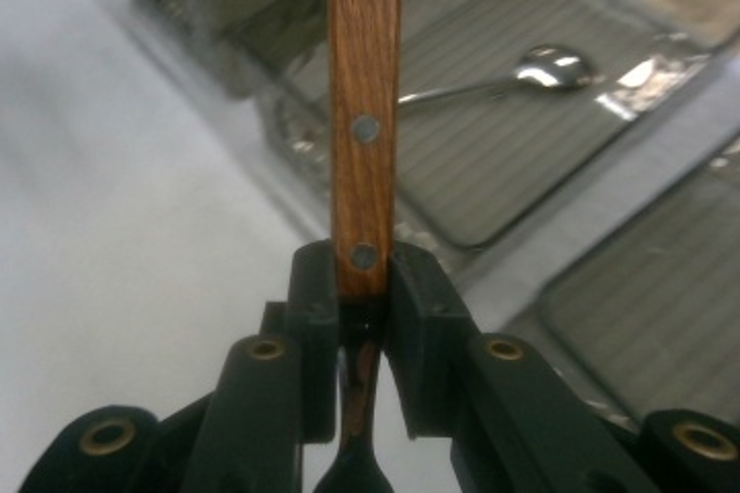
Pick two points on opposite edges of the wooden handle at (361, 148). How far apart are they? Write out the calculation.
Actual size ≈ 1.1 cm
Endpoints: (331, 148), (393, 148)
Size in pixels = 393 - 331 = 62 px
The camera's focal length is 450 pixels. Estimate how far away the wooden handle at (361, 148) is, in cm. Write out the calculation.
Depth = focal length × actual size / size in pixels = 450 × 1.1 / 62 = 8.0 cm
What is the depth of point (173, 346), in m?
0.225
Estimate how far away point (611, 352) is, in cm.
20.8
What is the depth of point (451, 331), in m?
0.070
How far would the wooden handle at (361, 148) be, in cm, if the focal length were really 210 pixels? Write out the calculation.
Depth = focal length × actual size / size in pixels = 210 × 1.1 / 62 = 3.7 cm
